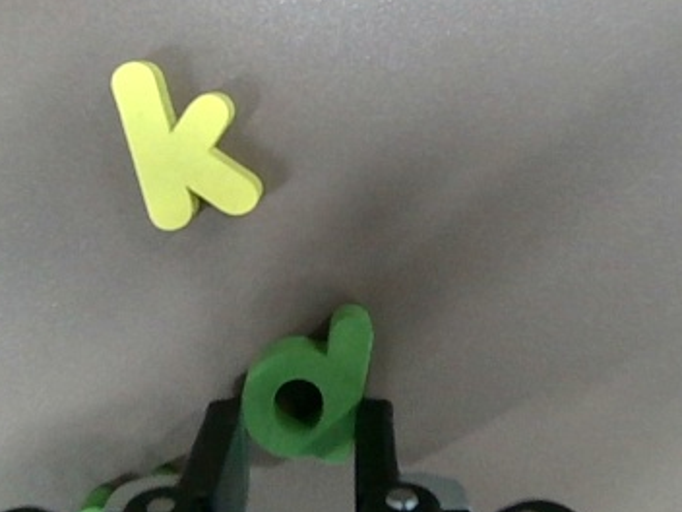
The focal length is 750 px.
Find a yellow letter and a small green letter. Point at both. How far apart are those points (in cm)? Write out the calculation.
Yellow letter: pixel (179, 146), depth ≈ 14.4 cm
Small green letter: pixel (303, 394), depth ≈ 15.6 cm
Difference across the image ≈ 5.6 cm
Depth difference = 15.6 - 14.4 = 1.2 cm
Total distance = √(difference across the image² + depth difference²) = √(5.6² + 1.2²) = 5.7 cm
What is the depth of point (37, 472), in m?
0.162
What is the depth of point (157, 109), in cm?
14.3
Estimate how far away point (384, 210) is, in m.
0.153
